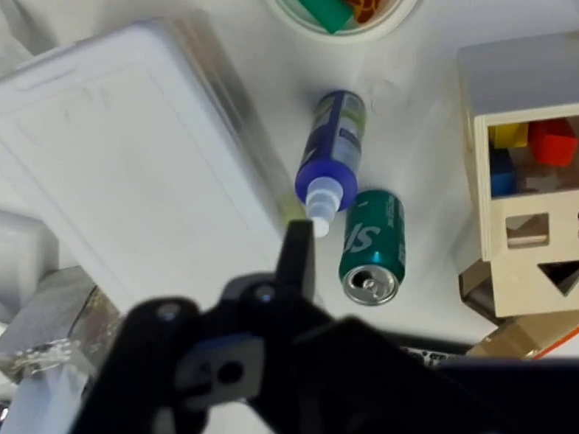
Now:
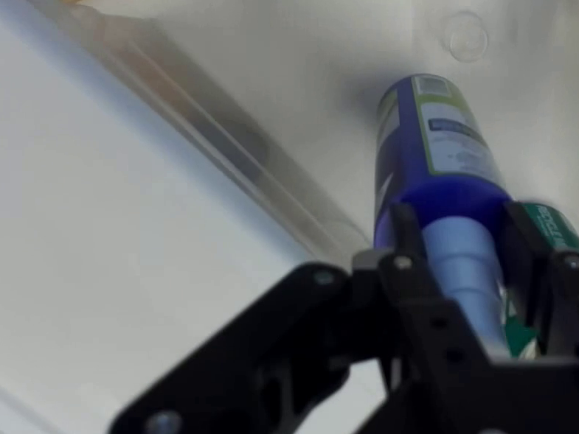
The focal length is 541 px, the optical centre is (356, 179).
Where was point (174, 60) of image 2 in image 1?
[209, 41]
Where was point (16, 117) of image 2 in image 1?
[143, 88]
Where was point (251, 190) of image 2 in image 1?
[245, 156]
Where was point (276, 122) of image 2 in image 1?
[258, 97]
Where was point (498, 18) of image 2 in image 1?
[404, 92]
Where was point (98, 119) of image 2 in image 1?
[186, 105]
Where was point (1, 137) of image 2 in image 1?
[129, 93]
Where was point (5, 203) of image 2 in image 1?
[114, 121]
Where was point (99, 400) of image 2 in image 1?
[118, 228]
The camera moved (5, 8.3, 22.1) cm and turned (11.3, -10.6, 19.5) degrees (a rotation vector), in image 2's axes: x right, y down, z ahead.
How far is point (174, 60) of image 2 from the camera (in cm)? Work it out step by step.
In image 1: (209, 41)
Lens distortion: small
Without the rotation = (209, 41) rotated by (-11.3, 10.6, -19.5) degrees = (295, 189)
Disparity in y = 189 - 60 = 129 px
Pixels from centre = 189 - 179 = 10 px
Depth = (focal length · move down - pixels from centre · move ahead) / disparity = (541 · 8.3 - 10 · 22.1) / 129 = (4490.3 - 221) / 129 = 4269.3 / 129 = 33.1 cm
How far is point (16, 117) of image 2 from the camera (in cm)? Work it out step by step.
In image 1: (143, 88)
Lens distortion: small
Without the rotation = (143, 88) rotated by (-11.3, 10.6, -19.5) degrees = (251, 251)
Disparity in x = 251 - 16 = 235 px
Pixels from centre = 251 - 356 = -105 px
Depth = (focal length · move right - pixels from centre · move ahead) / disparity = (541 · 5 - (-105) · 22.1) / 235 = (2705 - (-2320.5)) / 235 = 5025.5 / 235 = 21.4 cm
